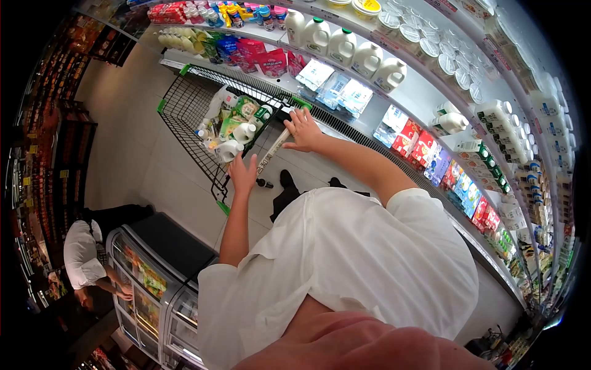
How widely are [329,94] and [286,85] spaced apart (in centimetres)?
32.6

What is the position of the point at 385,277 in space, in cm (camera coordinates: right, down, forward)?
(10.7, 10.2, 19.5)

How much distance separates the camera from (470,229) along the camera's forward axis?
1.145 metres

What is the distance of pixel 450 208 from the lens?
122.2 centimetres

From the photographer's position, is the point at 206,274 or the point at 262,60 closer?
the point at 206,274

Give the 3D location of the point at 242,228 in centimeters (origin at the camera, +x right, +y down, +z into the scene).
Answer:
(-17.0, 11.2, 57.8)

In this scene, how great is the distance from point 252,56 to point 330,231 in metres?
1.198

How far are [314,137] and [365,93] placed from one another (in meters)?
0.506

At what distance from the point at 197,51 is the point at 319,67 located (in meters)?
1.017

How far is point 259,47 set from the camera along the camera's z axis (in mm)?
961

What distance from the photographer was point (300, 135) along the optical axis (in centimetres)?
62.9

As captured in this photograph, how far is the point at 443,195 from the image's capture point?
115.6 cm

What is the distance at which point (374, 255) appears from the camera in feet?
0.744

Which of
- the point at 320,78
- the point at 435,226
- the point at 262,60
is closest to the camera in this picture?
the point at 435,226

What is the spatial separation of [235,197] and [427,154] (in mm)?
1054

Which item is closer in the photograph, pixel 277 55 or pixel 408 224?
pixel 408 224

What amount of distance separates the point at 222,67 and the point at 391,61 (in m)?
1.198

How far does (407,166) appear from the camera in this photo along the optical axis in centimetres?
113.4

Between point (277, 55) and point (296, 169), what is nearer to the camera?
point (277, 55)

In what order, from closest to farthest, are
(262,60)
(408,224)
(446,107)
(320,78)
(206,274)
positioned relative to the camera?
(408,224) → (206,274) → (446,107) → (320,78) → (262,60)

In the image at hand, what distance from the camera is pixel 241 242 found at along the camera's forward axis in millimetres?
553

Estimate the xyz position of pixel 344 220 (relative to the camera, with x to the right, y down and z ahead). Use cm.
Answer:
(8.6, 5.0, 33.6)

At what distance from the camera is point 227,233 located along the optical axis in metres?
0.550
